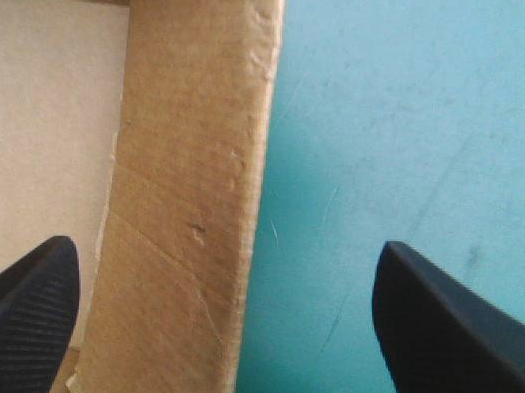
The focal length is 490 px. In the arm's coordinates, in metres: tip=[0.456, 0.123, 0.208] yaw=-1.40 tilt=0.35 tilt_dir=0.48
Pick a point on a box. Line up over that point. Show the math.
Box: pixel (55, 41)
Spot straight below the gripper: (250, 204)
Error right in the picture ≈ -0.091 m
Error up in the picture ≈ 0.074 m
Picture right, in the arm's axes = (cos(yaw), sin(yaw)) = (cos(-1.40), sin(-1.40)) = (0.170, -0.985)
Picture up, in the arm's axes = (-sin(yaw), cos(yaw)) = (0.985, 0.170)
Move = error right · picture right + error up · picture up = -0.091 · (0.170, -0.985) + 0.074 · (0.985, 0.170) = (0.057, 0.102) m
Goal = tip + move = (0.456, 0.123) + (0.057, 0.102) = (0.513, 0.225) m
Length of the move = √(0.057² + 0.102²) = 0.117 m
Lined up to begin with (within 0.02 m)? 0.117 ≥ 0.02, so no
